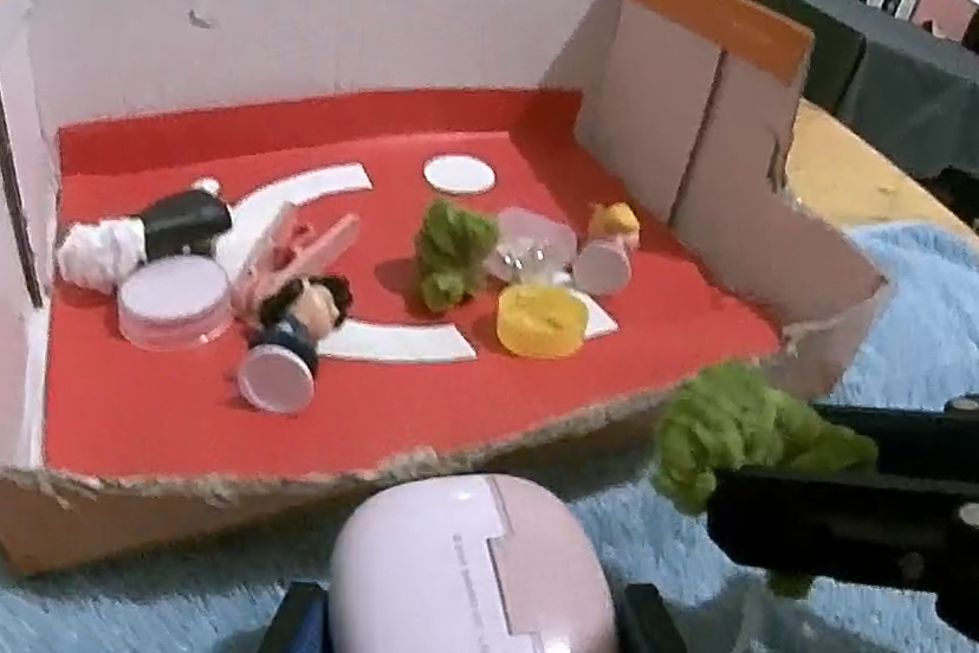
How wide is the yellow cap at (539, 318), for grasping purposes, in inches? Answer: I'd say 1.2in.
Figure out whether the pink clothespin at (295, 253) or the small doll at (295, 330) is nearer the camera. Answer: The closer one is the small doll.
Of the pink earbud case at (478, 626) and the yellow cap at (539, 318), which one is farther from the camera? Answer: the yellow cap
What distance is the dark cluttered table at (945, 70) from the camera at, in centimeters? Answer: Its depth is about 82.9cm.
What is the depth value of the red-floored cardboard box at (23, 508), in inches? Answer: I'd say 5.3in.
